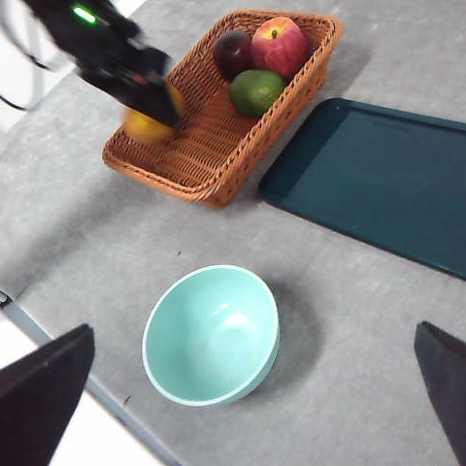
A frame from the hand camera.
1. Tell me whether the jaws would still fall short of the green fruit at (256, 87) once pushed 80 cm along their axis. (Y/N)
N.
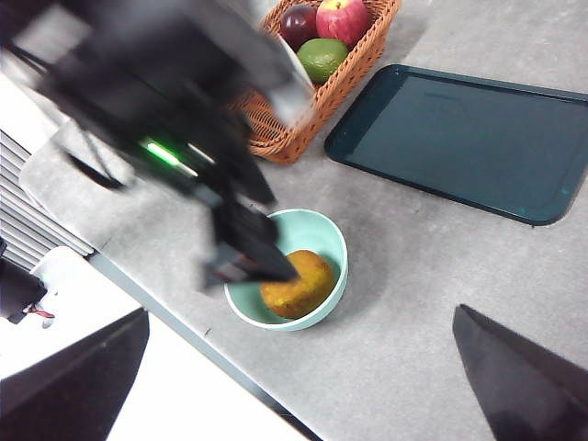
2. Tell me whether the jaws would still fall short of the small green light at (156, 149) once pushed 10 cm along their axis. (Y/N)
Y.
